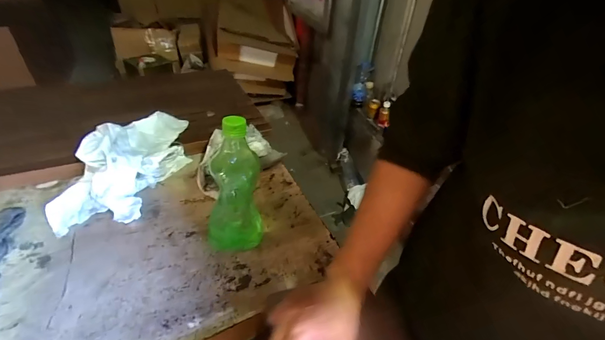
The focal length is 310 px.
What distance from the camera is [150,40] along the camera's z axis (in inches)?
95.08

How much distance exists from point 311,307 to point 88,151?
450 mm

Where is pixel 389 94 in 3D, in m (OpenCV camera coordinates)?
(0.465, -0.399, 1.637)

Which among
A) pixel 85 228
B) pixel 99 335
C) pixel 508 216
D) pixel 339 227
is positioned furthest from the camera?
pixel 339 227

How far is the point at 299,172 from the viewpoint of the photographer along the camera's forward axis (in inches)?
81.41

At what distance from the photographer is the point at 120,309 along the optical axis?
37.8 cm

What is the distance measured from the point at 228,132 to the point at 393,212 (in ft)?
0.723

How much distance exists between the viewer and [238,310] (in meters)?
0.390

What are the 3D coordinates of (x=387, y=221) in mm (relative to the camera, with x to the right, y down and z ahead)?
(97, 60, 353)

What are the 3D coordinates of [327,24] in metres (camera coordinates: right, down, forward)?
(0.157, -0.913, 1.930)

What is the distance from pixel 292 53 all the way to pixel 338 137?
0.837 metres

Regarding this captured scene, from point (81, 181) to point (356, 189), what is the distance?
4.528ft

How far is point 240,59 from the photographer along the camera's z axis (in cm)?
227.3

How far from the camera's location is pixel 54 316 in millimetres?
366

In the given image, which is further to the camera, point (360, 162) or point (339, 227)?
point (360, 162)

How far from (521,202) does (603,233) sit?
0.039 metres

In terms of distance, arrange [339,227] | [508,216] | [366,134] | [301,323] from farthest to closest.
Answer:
[366,134], [339,227], [301,323], [508,216]

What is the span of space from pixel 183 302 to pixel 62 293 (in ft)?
0.495

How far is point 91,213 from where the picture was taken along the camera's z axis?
0.486 meters

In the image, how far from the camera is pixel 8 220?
17.61 inches

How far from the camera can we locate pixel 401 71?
5.228 ft

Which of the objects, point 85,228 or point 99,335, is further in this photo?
point 85,228

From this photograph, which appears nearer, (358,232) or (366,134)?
(358,232)
